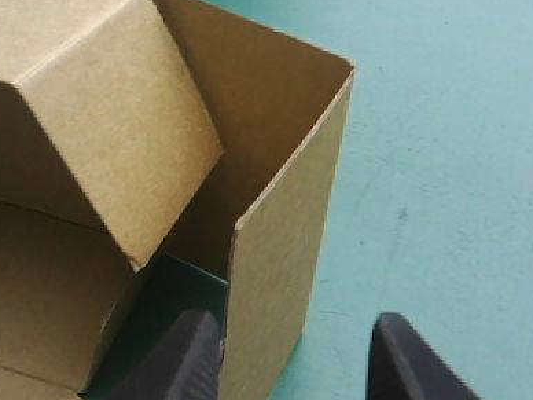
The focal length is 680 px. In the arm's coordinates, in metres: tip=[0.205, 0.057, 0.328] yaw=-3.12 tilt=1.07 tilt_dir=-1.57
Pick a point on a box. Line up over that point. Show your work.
Box: at (26, 239)
Going straight down, the gripper lands: below the image
Gap right in the image ≈ -0.152 m
Gap up in the image ≈ 0.188 m
Image right, in the arm's axes = (cos(yaw), sin(yaw)) = (cos(-3.12), sin(-3.12)) = (-1.000, -0.022)
Image up, in the arm's axes = (-sin(yaw), cos(yaw)) = (0.022, -1.000)
Move = gap right * image right + gap up * image up = -0.152 * (-1.000, -0.022) + 0.188 * (0.022, -1.000) = (0.156, -0.185) m
Target = tip + move = (0.205, 0.057) + (0.156, -0.185) = (0.361, -0.128) m
Distance to move = sqrt(0.156^2 + (-0.185)^2) = 0.242 m
Already lined up (within 0.02 m)? 0.242 >= 0.02, so no
